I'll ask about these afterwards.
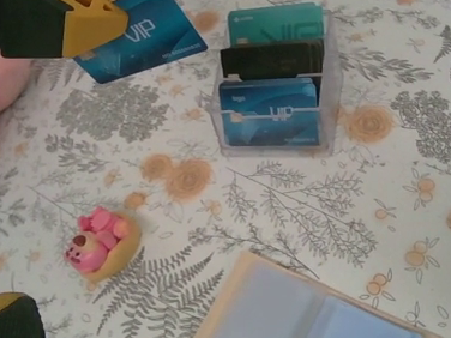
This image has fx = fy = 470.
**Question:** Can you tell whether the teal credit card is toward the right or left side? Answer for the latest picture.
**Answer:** right

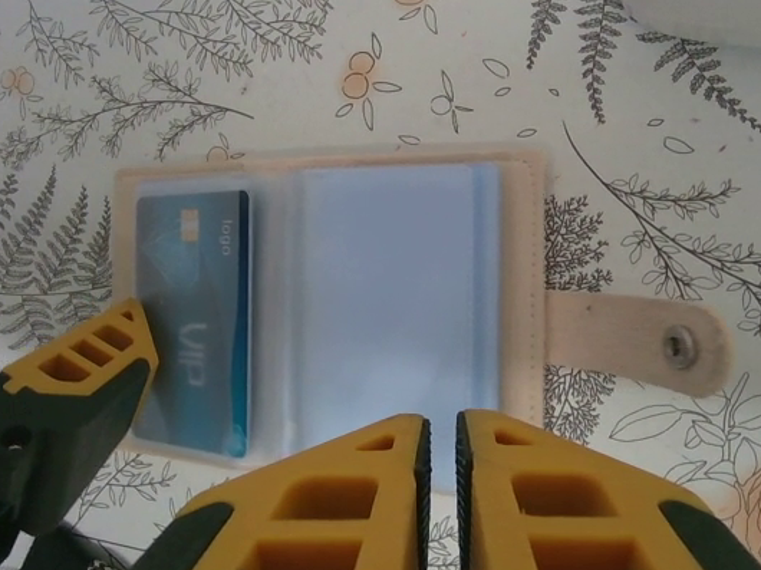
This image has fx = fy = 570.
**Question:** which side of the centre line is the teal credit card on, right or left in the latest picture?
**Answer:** left

